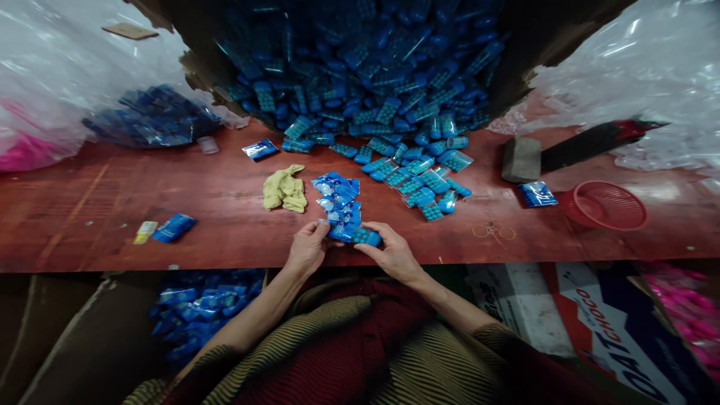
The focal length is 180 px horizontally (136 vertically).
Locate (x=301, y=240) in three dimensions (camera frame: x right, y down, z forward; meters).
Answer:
(-0.085, 0.078, 0.283)

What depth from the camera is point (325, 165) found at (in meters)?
0.428

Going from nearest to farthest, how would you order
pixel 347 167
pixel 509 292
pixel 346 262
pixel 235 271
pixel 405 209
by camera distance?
pixel 346 262 → pixel 405 209 → pixel 347 167 → pixel 235 271 → pixel 509 292

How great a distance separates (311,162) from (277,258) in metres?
0.291

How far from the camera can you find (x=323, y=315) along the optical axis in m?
0.252

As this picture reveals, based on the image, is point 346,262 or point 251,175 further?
point 251,175

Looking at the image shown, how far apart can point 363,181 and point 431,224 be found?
7.68 inches

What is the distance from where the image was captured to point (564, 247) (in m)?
0.367

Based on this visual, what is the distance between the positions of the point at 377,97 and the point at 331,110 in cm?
11.9

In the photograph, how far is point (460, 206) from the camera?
0.395 meters

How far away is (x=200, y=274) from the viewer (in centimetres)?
50.3

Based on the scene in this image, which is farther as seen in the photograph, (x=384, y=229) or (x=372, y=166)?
(x=372, y=166)

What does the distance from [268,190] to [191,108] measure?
0.323 m

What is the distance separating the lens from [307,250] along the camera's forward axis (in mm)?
263

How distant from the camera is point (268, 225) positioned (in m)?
0.368

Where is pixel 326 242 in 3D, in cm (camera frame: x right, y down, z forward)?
(-5.1, 9.4, 31.7)

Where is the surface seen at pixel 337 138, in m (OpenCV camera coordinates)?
(-0.045, -0.223, 0.463)

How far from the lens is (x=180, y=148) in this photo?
1.469ft

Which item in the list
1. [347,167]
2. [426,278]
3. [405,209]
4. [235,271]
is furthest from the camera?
[235,271]

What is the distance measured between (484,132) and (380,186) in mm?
360

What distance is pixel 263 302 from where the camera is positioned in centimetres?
24.5

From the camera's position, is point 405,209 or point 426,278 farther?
point 405,209

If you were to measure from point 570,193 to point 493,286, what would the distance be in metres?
0.684
